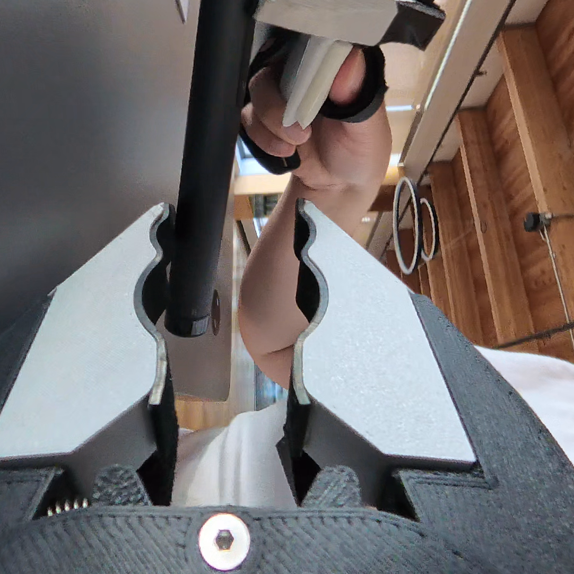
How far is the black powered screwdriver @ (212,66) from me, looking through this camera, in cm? The camera is 11.3 cm from the black powered screwdriver @ (212,66).
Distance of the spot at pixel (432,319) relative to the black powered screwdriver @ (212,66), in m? It comes to 0.087 m.
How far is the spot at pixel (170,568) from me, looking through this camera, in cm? About 5.0 cm.
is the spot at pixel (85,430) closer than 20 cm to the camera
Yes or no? Yes
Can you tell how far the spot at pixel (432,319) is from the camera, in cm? Looks like 9.2 cm.
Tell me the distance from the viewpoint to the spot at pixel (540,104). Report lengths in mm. It's roughly 3861 mm from the lens.
